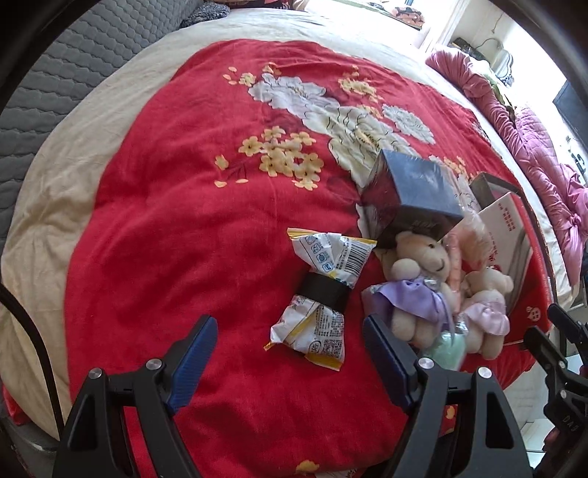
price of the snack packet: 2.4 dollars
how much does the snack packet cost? 2.4 dollars
Camera-to-pixel column 250, row 90 range? Tell me briefly. Roughly 27.7 centimetres from the viewpoint.
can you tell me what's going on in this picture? a black and blue gripper is reaching over a bed with a red flowery cover, where a shiny packet, some small teddy bears and a dark box are lying.
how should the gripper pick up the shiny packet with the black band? close gently around the dark band in the middle so the wrapper doesn't get crushed or torn.
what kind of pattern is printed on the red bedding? floral
